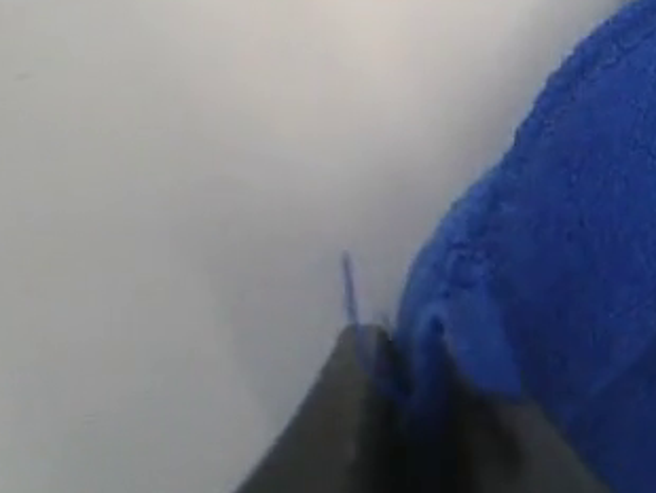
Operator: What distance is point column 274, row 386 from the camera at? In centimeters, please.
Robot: 16.3 cm.
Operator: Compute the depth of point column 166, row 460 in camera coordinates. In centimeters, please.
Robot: 15.5 cm.
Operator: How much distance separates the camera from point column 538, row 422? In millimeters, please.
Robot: 94 mm.
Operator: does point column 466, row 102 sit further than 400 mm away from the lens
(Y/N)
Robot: N.
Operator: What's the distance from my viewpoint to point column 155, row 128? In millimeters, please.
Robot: 161 mm.
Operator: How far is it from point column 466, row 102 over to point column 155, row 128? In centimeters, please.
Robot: 5.7 cm.
